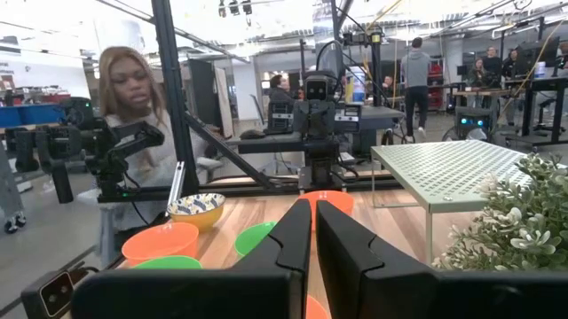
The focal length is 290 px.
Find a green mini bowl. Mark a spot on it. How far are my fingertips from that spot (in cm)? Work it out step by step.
Where the fingertips would meet: pixel (313, 212), depth ≈ 10.9 cm
Green mini bowl: pixel (255, 233), depth ≈ 49.0 cm
Forward = object depth - fingertip depth = 49.0 - 10.9 = 38.1 cm
Right of the fingertips ≈ -6.2 cm
Down from the fingertips ≈ 10.1 cm
Distance = √(forward² + right² + down²) = √(38.1² + (-6.2)² + 10.1²) = 39.9 cm
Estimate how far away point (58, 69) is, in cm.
377.6
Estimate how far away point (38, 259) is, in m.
2.289
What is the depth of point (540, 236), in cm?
16.0
